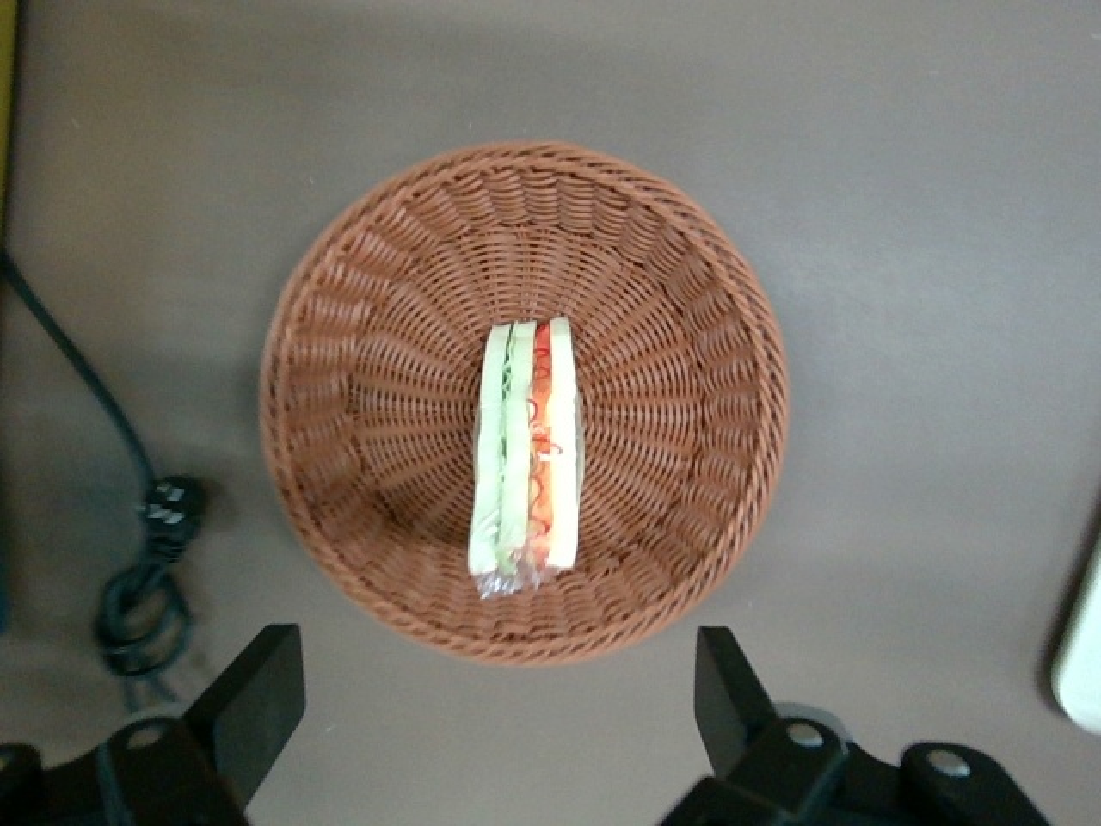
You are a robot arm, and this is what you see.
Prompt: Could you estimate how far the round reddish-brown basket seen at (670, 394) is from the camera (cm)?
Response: Depth: 40.6cm.

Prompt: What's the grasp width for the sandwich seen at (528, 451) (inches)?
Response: I'd say 2.1in.

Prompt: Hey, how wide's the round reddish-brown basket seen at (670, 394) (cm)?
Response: Maybe 29.1cm.

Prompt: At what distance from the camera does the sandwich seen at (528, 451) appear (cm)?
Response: It's roughly 33.1cm from the lens.

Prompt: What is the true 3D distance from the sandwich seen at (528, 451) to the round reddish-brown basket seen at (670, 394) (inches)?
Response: About 4.6in.

